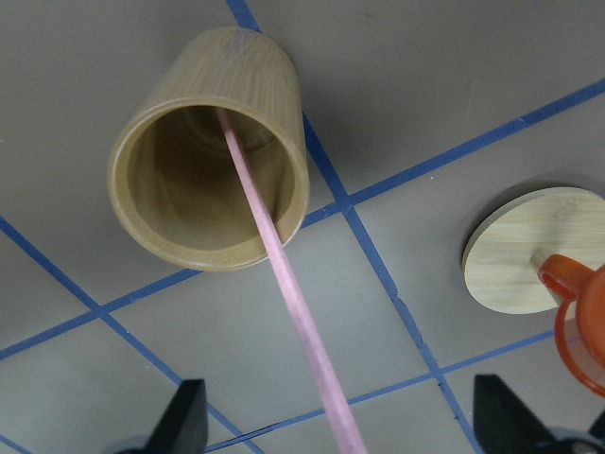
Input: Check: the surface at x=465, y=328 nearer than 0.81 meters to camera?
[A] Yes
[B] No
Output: [A] Yes
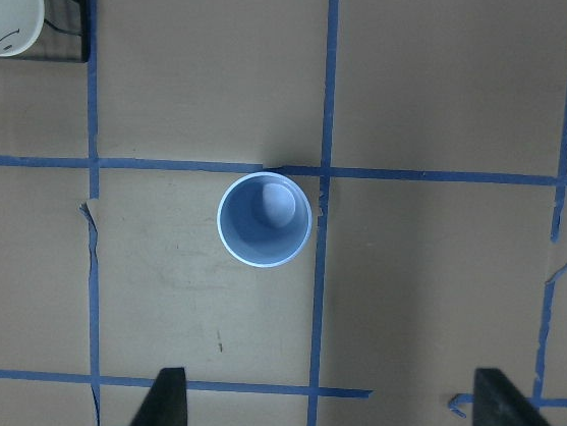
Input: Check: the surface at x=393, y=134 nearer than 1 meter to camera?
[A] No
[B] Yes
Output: [B] Yes
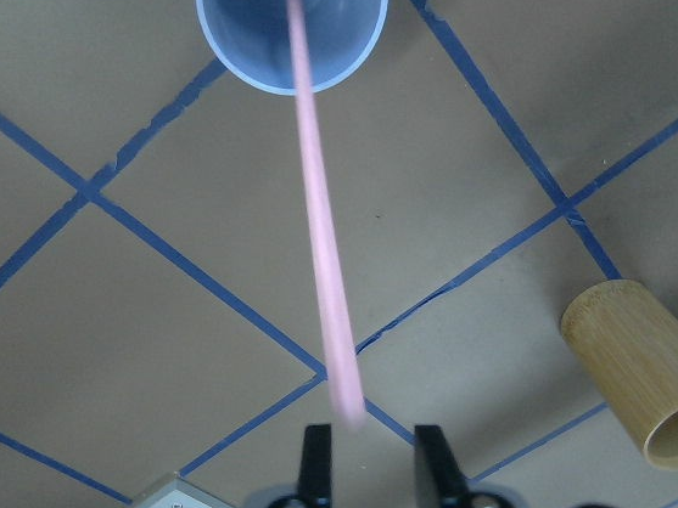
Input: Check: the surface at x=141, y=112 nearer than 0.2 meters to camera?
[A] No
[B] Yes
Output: [A] No
